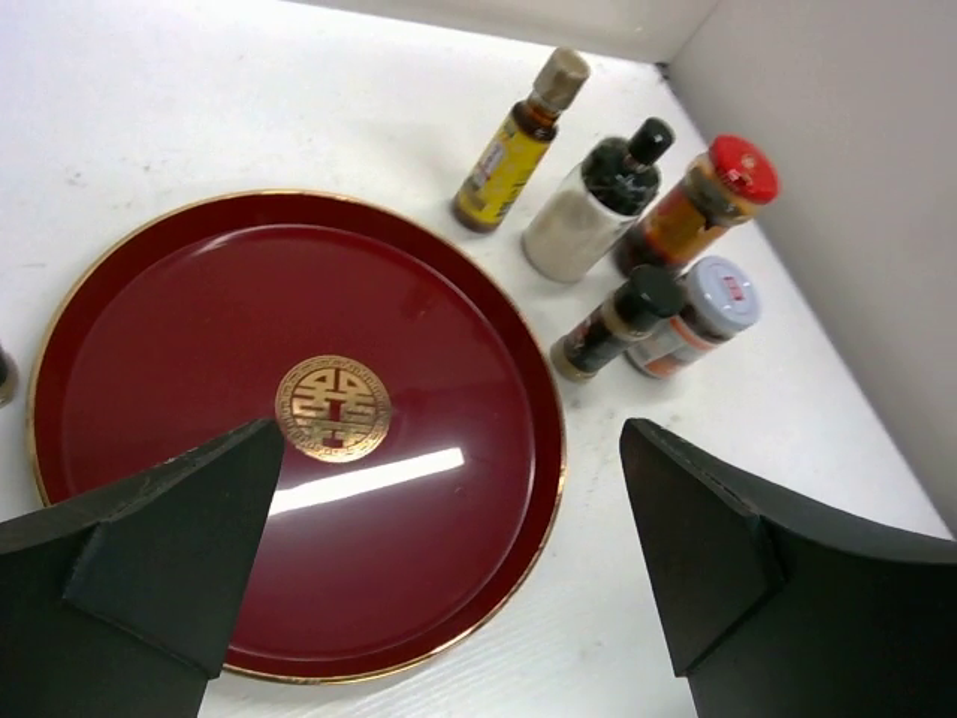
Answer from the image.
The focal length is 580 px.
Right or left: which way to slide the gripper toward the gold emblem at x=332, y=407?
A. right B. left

B

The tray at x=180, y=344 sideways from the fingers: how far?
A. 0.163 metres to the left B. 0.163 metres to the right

A

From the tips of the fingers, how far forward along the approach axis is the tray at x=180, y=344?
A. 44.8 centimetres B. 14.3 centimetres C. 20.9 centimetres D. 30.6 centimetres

B

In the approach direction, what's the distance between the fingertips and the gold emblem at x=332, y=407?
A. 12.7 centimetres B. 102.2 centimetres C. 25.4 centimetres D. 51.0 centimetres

A

